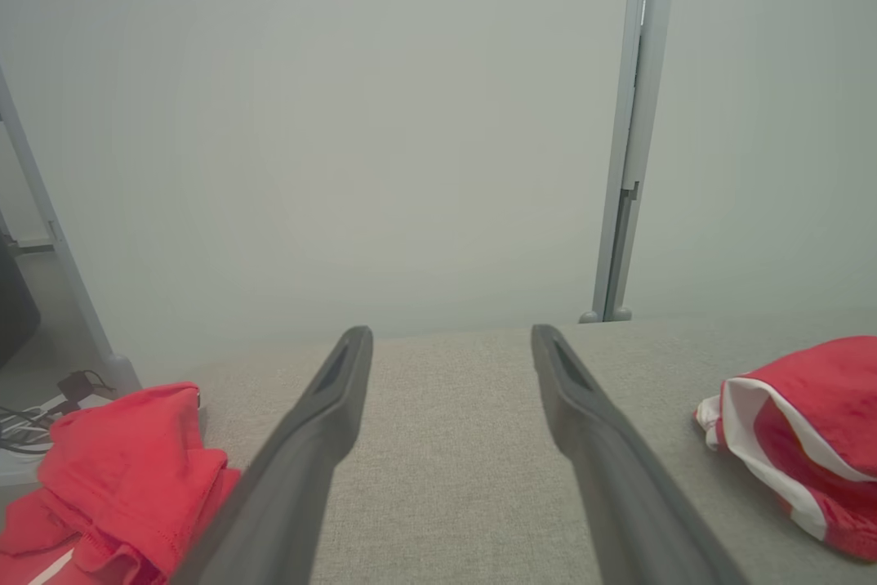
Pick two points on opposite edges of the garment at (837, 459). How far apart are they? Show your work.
Actual size ≈ 13.5 cm
Edge pixels: (837, 340), (837, 547)
Size in pixels = 547 - 340 = 207 px
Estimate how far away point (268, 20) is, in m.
0.571
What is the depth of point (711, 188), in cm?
76.3
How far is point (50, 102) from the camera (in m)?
0.565
